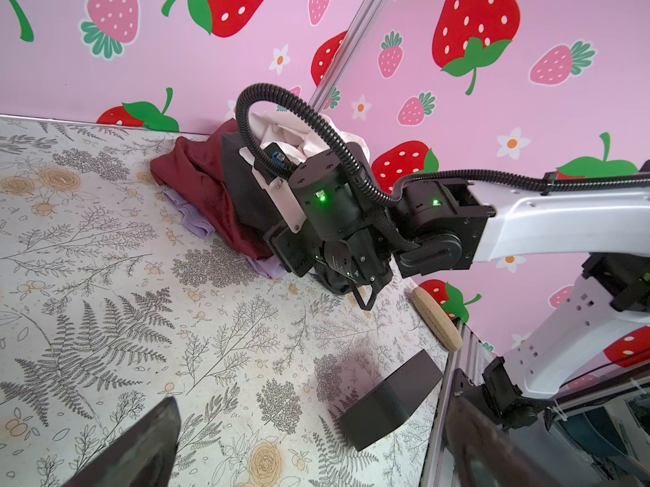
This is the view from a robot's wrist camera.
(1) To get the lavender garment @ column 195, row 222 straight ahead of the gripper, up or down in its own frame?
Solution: down
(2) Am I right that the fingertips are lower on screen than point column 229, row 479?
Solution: no
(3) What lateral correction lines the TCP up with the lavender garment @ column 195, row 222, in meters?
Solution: left by 0.183 meters
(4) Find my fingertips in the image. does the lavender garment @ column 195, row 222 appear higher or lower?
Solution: higher
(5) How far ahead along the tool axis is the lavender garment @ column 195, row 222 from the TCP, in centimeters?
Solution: approximately 34.0 centimeters
